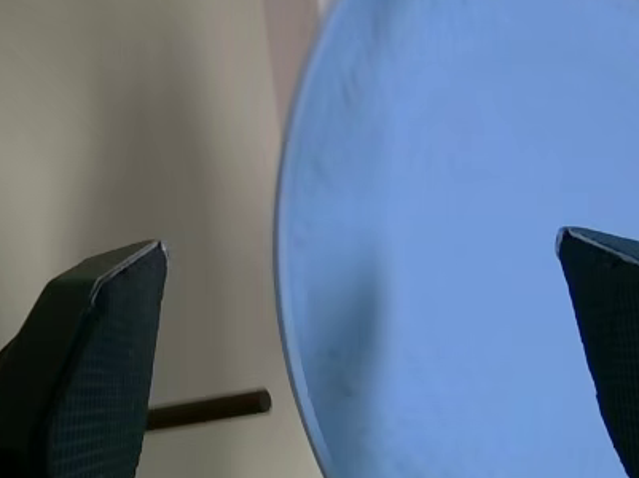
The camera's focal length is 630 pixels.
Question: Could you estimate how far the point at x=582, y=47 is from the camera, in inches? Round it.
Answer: 7 inches

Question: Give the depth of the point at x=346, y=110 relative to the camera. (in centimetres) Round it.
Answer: 13 centimetres

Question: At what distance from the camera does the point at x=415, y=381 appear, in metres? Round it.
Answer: 0.14 metres

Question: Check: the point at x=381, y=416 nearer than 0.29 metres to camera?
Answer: yes

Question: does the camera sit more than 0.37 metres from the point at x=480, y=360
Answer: no

